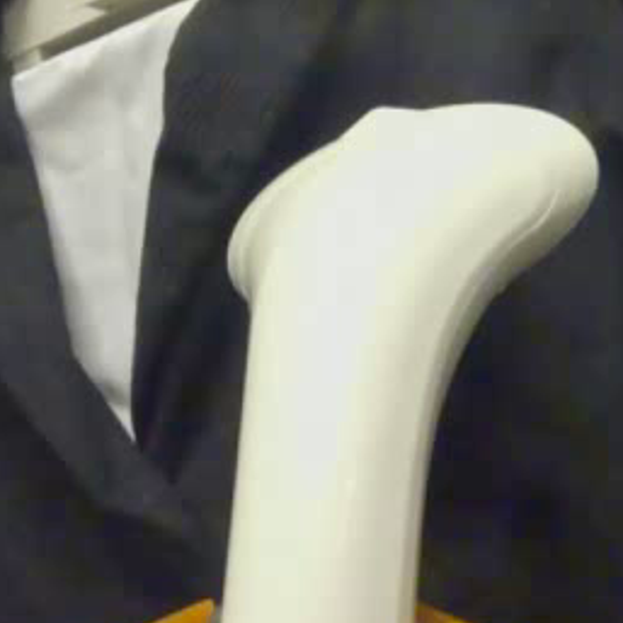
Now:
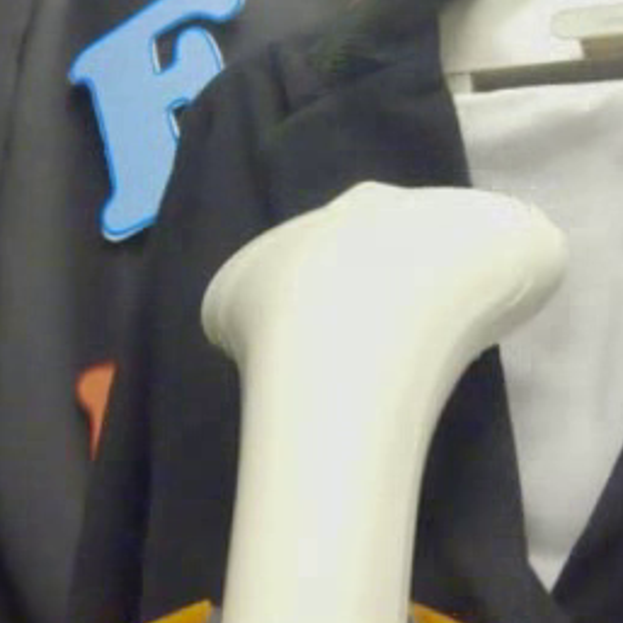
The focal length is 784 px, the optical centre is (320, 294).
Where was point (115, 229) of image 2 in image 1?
out of view
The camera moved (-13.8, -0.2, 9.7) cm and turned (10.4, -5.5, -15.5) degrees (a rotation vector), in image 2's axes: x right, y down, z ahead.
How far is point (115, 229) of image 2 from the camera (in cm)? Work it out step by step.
Same point in image 1: out of view, so can't triangulate
Estimated depth: about 82.8 cm
